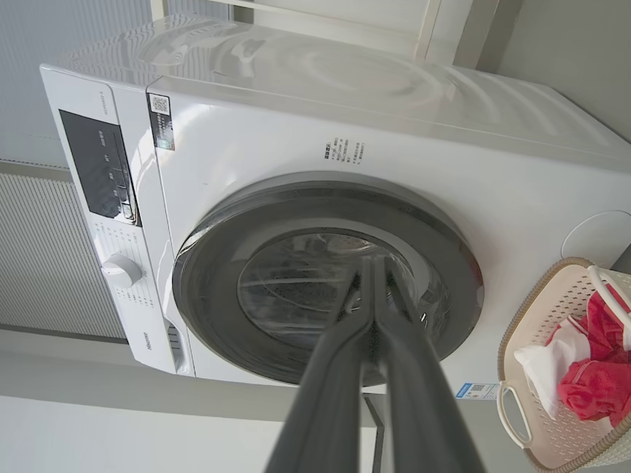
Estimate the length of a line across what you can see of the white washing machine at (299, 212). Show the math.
Physical span: about 77.1 cm
Opposite edges: (73, 176), (611, 263)
Apparent span = sqrt((611 - 73)^2 + (263 - 176)^2) = 545 px
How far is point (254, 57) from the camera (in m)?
0.579
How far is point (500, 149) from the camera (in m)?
0.446
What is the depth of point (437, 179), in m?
0.463
